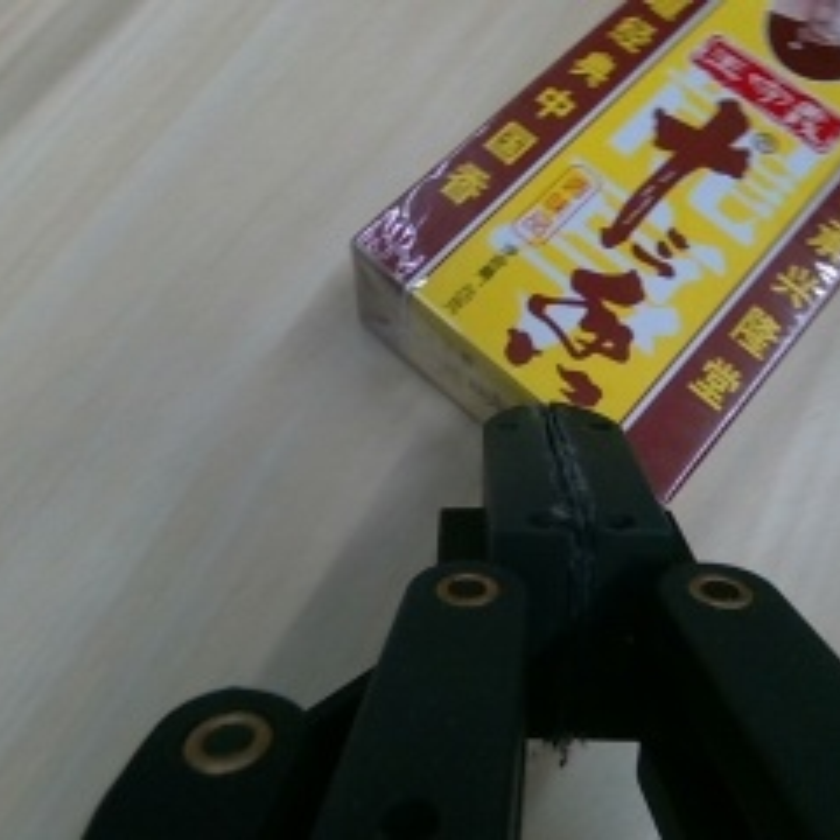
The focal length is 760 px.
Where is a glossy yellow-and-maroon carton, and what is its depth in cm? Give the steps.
Location: (684, 225)
Endpoints: (554, 65), (835, 286)
Size in the image = sqrt((835 - 554)**2 + (286 - 65)**2) = 357 px
Real size ~ 5.7 cm
Depth = focal length * real size / size in the image = 760 * 5.7 / 357 = 12.1 cm
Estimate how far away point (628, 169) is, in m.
0.12
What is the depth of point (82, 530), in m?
0.12
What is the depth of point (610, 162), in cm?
11.9
